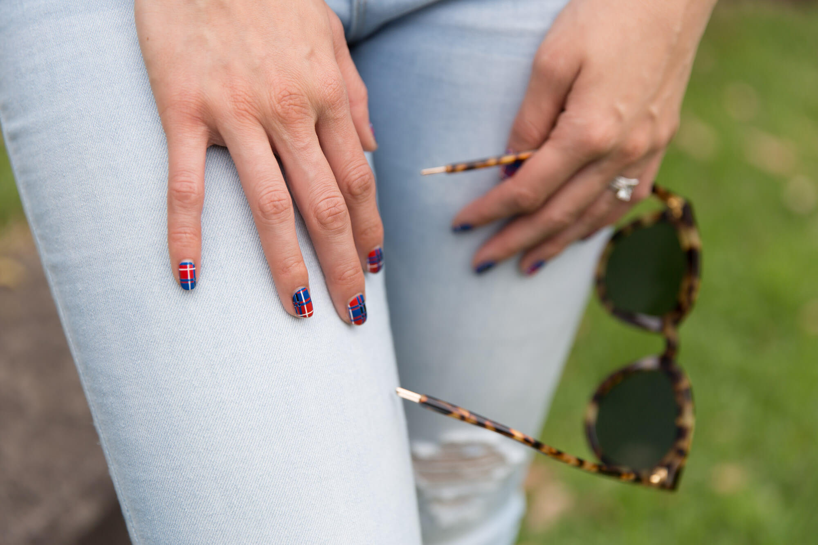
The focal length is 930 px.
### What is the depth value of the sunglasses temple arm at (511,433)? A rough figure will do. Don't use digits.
forty centimetres

